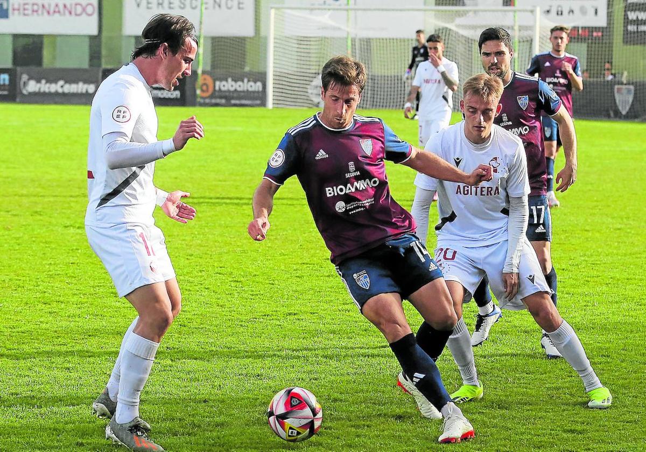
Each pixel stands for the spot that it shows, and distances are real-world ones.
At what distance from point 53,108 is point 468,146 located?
56.9 meters

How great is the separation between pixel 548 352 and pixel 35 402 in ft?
12.5

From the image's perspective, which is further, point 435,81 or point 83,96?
point 83,96

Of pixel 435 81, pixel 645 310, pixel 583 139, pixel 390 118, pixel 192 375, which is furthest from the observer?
pixel 390 118

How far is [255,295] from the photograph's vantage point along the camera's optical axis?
1566cm

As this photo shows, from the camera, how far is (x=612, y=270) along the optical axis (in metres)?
17.9

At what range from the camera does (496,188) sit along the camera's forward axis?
10.1 m

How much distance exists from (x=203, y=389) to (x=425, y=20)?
4608 cm

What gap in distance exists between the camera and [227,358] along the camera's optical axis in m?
11.9

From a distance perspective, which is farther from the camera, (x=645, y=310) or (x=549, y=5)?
(x=549, y=5)

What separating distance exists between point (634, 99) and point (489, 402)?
56.5m

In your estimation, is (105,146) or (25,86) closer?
(105,146)

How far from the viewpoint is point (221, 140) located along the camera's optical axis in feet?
148

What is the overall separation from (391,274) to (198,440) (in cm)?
136

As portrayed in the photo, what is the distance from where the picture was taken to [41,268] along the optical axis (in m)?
17.8

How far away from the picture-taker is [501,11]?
3991 cm

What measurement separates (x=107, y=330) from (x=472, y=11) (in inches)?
1436

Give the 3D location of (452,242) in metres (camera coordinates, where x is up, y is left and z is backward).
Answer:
(-0.10, -0.79, -10.40)

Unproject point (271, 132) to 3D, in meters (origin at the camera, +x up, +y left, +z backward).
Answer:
(2.76, 1.53, -50.28)

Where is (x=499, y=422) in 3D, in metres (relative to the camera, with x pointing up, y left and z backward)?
(-1.08, -0.97, -9.45)

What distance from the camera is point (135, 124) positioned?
8469mm

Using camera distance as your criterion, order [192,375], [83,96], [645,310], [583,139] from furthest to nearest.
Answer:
[83,96], [583,139], [645,310], [192,375]

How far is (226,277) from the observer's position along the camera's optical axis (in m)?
17.1
